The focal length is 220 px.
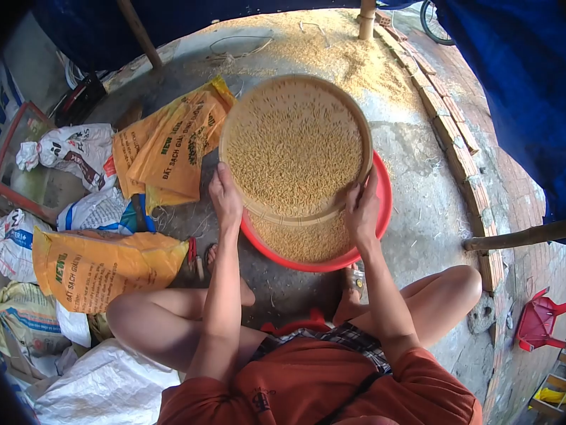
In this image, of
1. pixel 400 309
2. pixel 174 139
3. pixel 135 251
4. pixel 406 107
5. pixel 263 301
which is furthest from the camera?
pixel 406 107

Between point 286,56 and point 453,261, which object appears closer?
point 453,261

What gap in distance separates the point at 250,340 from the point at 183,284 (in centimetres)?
39.2

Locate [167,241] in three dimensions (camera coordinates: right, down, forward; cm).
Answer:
(-38.3, 9.6, 64.1)

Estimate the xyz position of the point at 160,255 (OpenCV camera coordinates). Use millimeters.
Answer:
(-375, 130, 578)

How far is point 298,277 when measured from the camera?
67.7 cm

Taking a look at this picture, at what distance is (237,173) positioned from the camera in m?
0.383

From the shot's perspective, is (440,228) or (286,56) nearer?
(440,228)

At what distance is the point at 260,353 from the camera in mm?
374

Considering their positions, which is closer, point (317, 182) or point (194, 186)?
point (317, 182)

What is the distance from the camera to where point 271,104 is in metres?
0.352

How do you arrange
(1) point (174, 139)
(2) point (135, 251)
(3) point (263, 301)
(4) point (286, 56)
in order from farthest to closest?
(4) point (286, 56) → (1) point (174, 139) → (3) point (263, 301) → (2) point (135, 251)

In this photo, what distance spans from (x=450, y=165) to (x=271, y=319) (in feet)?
3.221

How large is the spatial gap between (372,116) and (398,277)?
2.225ft

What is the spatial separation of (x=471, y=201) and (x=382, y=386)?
87.5cm

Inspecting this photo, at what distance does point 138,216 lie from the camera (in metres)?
0.726

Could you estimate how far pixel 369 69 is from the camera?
34.07 inches

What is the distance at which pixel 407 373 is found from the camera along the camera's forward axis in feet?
0.656

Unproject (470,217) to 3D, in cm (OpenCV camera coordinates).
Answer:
(81.1, 2.3, 68.3)

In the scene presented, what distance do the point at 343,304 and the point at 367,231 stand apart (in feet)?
1.062

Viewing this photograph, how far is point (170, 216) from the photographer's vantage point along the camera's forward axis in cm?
72.6

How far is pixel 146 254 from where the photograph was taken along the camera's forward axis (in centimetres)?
53.9

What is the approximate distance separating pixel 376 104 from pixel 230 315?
0.992 m
